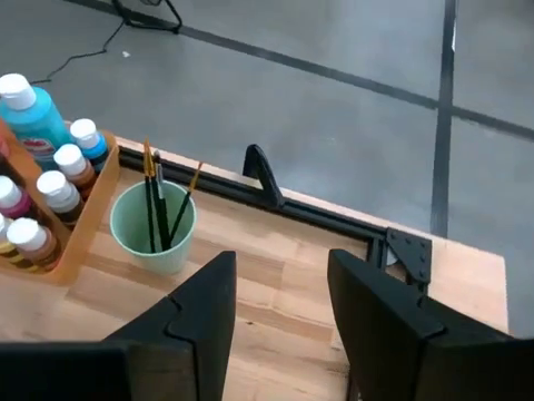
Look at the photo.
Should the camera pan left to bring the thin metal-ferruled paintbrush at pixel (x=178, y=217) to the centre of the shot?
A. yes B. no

A.

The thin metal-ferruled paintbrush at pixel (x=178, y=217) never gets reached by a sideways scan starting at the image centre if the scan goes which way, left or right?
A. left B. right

B.

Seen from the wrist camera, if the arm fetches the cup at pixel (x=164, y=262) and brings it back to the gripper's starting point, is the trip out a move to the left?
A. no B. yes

B.

